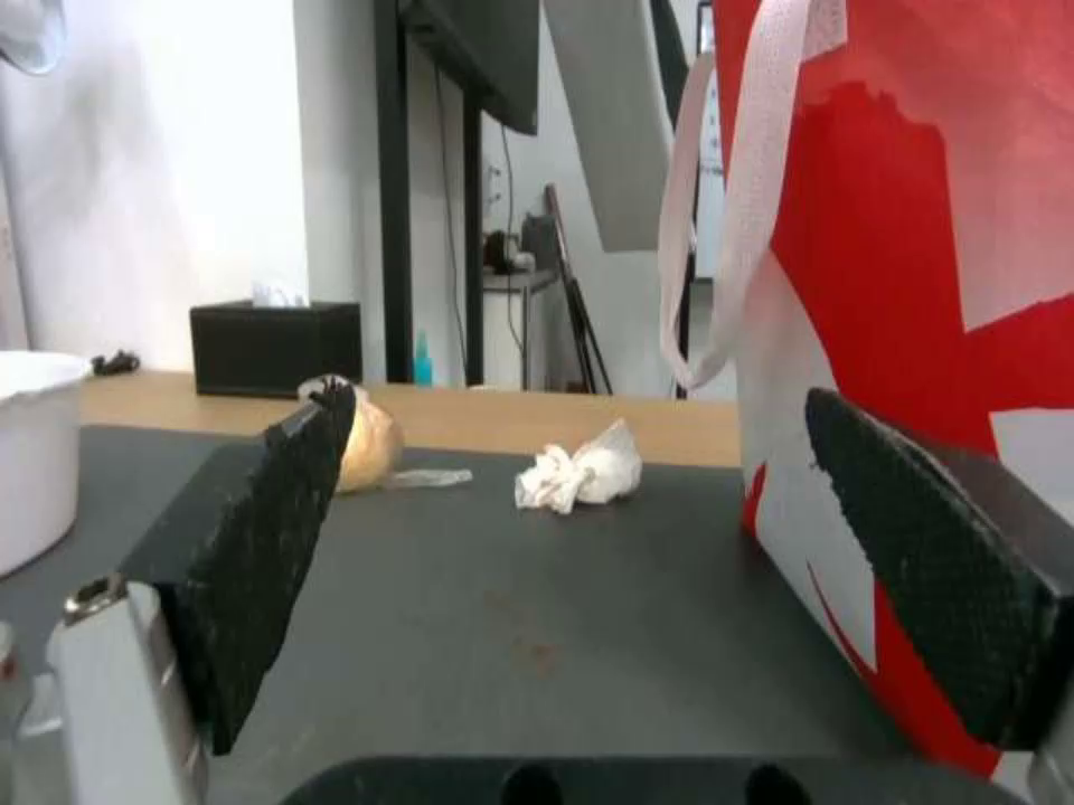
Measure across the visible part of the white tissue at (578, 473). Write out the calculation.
True span ≈ 11.6 cm
Opposite edges: (514, 497), (637, 452)
Span in the image = √((637 − 514)² + (497 − 452)²) = 131 px
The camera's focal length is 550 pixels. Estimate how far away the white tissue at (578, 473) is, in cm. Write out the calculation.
Distance from the camera = focal length × true span ÷ span in the image = 550 × 11.6 ÷ 131 = 48.7 cm
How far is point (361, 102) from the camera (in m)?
0.994
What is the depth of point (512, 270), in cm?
209.4
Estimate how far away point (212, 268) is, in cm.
88.5
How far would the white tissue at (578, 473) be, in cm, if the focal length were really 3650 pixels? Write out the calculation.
Distance from the camera = focal length × true span ÷ span in the image = 3650 × 11.6 ÷ 131 = 323.2 cm
